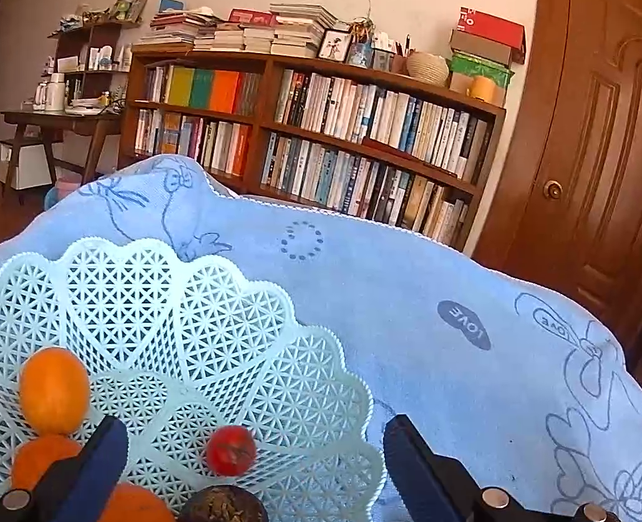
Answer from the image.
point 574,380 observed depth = 0.37m
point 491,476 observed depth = 0.22m
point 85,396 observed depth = 0.15m
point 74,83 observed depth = 1.90m
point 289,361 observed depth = 0.22m
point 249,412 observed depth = 0.20m
